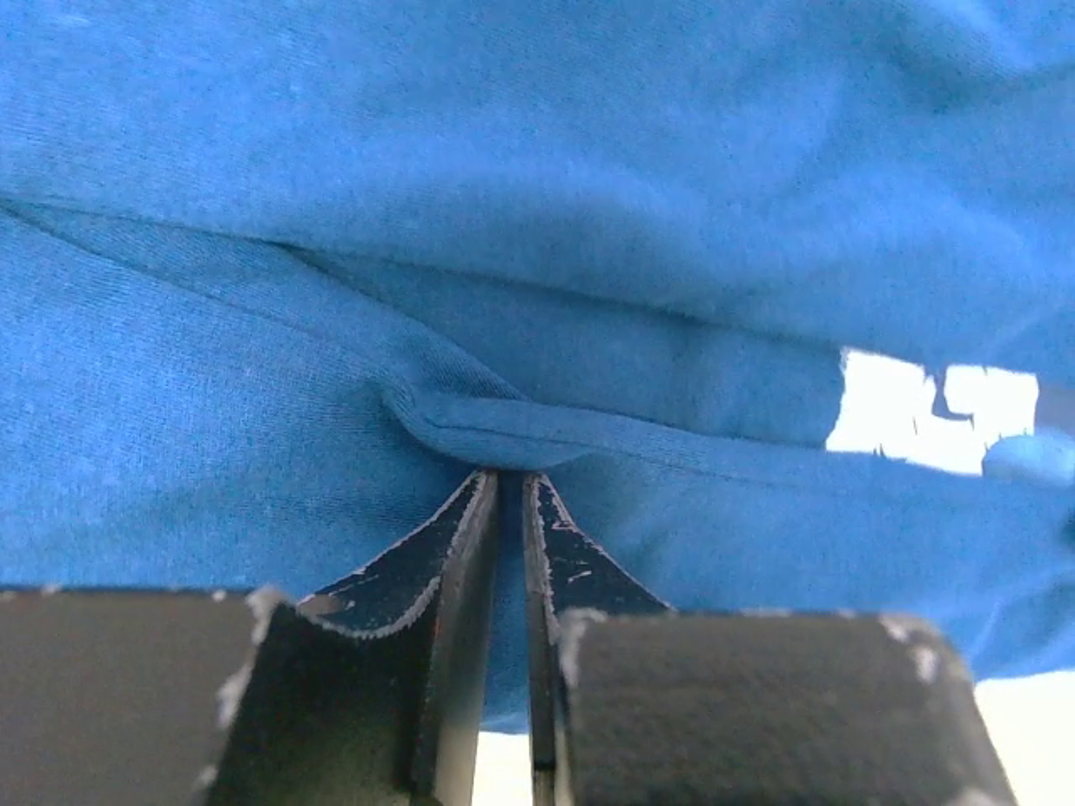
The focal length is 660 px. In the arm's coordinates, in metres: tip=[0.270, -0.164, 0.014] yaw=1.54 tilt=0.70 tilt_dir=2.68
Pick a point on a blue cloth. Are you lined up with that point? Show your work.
Blue cloth: at (504, 430)
Where the gripper would land, going straight down: (508, 485)
Gap right in the picture ≈ -0.002 m
Gap up in the picture ≈ 0.014 m
Picture right, in the arm's axes = (cos(yaw), sin(yaw)) = (cos(1.54), sin(1.54)) = (0.031, 1.000)
Picture up, in the arm's axes = (-sin(yaw), cos(yaw)) = (-1.000, 0.031)
Move = gap right × picture right + gap up × picture up = -0.002 × (0.031, 1.000) + 0.014 × (-1.000, 0.031) = (-0.014, -0.002) m
Target = tip + move = (0.270, -0.164) + (-0.014, -0.002) = (0.256, -0.166) m
Distance to move = √((-0.014)² + (-0.002)²) = 0.014 m
Lined up (within 0.02 m)? 0.014 < 0.02, so yes
